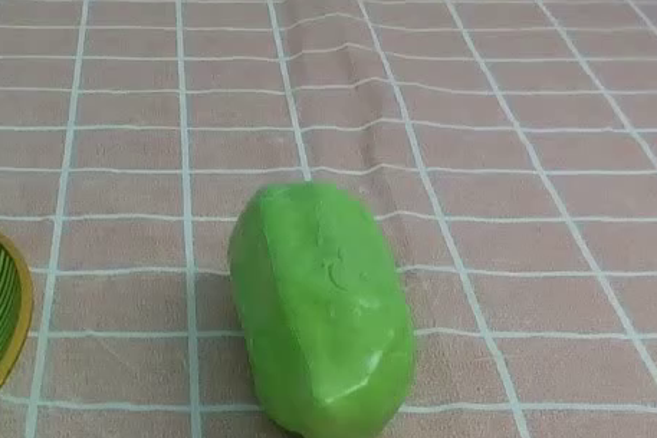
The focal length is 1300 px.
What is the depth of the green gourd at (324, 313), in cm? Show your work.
Real size ≈ 4.6 cm
Endpoints: (243, 332), (404, 295)
Size in pixels = √((404 − 243)² + (332 − 295)²) = 165 px
Distance = focal length × real size ÷ size in pixels = 1300 × 4.6 ÷ 165 = 36.2 cm
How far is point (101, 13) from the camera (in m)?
0.656
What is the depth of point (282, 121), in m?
0.553
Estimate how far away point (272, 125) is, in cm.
55.0
